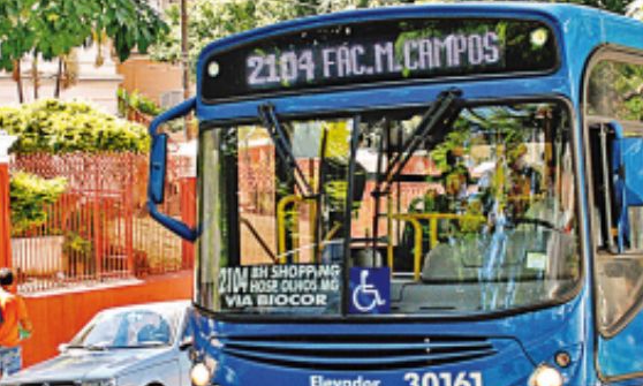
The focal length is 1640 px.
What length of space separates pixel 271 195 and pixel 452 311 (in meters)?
1.33

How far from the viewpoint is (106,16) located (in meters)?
14.8

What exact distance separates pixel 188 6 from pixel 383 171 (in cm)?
3954

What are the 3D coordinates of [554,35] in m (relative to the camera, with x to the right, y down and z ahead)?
(1.24, -0.84, 8.78)

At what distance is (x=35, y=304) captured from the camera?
25.4 metres

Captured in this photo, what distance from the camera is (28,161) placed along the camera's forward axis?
2609 cm

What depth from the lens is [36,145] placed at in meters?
28.8

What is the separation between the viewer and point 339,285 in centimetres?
890

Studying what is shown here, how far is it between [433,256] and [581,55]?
135 centimetres

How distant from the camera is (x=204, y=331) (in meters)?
9.53

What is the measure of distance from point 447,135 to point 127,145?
21.1m

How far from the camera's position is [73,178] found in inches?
1041

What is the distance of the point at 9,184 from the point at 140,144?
4.82m

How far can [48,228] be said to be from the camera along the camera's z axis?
1023 inches

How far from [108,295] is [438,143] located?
18784 millimetres

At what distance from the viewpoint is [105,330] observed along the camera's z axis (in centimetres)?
1808

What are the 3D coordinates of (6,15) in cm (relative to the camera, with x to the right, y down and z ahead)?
(-291, -164, 1506)

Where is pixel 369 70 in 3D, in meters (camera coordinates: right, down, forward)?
(0.27, -0.68, 9.18)
